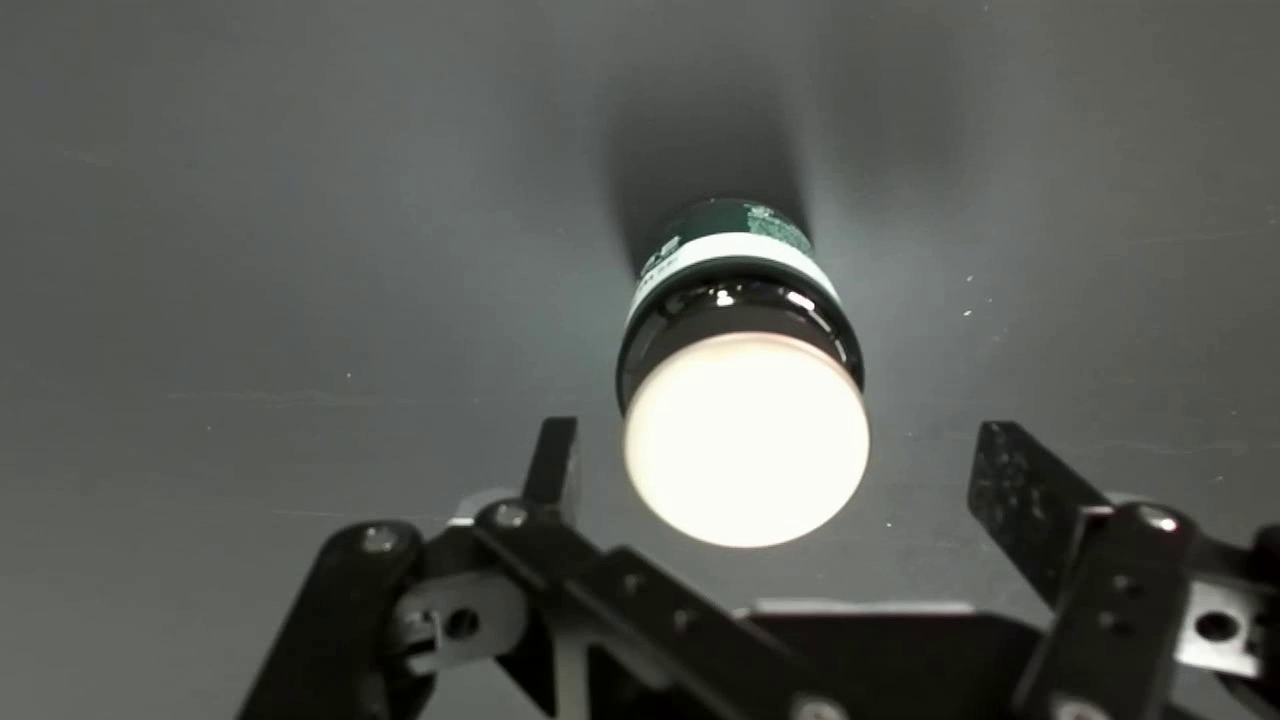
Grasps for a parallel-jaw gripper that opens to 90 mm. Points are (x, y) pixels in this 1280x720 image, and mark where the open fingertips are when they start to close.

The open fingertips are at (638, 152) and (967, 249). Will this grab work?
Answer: No

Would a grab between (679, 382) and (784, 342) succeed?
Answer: No

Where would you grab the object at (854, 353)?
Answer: [[580, 355], [886, 398]]

